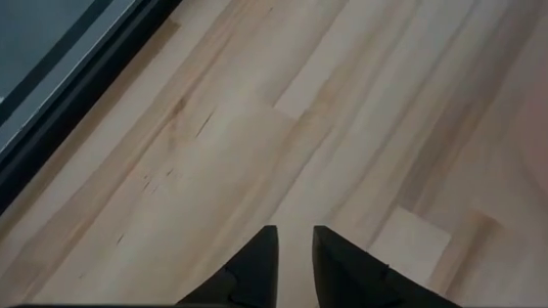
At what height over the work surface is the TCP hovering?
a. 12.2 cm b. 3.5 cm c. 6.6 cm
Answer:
a. 12.2 cm
